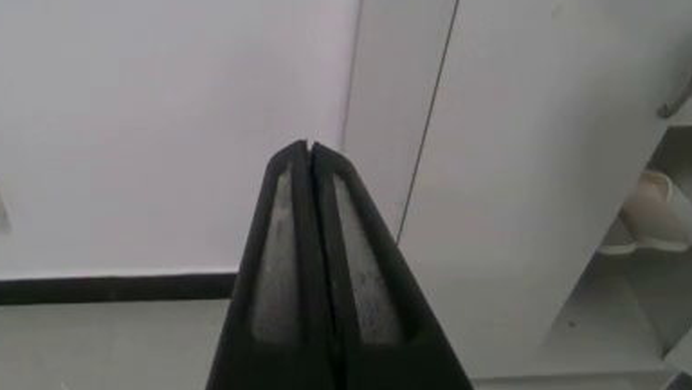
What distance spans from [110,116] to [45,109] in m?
0.09

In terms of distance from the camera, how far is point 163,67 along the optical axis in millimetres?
771

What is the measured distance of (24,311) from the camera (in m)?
1.04

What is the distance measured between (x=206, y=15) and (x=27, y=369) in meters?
0.70

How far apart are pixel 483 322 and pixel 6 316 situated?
33.03 inches

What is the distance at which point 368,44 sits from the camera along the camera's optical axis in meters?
0.73

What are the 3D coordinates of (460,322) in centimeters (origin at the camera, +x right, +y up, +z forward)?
(14.6, -16.6, 80.6)

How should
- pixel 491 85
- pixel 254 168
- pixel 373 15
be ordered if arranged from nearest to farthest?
pixel 491 85
pixel 373 15
pixel 254 168

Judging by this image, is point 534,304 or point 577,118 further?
point 534,304

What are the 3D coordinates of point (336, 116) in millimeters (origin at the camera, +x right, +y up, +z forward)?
(-18, 115, 878)

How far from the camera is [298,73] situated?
0.82 m

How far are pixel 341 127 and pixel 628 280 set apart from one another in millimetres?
579

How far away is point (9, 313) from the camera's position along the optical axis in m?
1.03

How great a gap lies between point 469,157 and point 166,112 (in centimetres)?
44.7

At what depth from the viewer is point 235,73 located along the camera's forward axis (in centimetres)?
79.8

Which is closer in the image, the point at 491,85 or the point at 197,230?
the point at 491,85

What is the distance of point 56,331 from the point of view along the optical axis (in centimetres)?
102.2

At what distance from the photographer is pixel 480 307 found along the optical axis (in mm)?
790

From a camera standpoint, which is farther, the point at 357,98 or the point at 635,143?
the point at 357,98

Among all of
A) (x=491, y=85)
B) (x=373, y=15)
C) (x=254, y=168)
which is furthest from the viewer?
(x=254, y=168)

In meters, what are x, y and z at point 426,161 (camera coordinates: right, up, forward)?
(0.074, 0.032, 0.581)

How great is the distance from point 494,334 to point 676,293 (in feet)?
1.07

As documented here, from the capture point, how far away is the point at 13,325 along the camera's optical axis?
1017 mm
